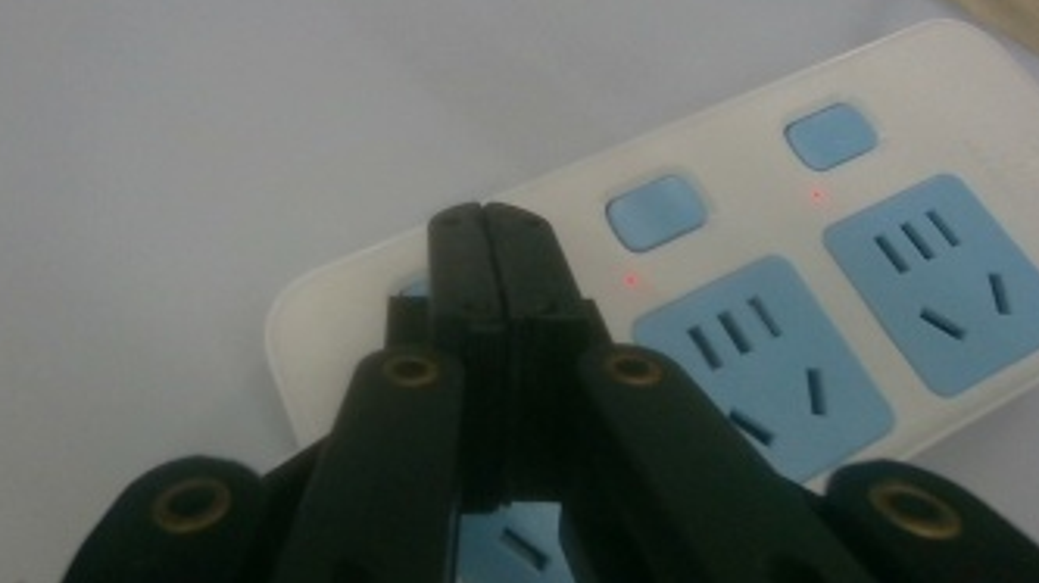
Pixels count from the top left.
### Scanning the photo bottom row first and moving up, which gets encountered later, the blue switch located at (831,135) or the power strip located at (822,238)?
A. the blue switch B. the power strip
A

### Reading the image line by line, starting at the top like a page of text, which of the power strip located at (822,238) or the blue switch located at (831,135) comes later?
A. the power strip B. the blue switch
A

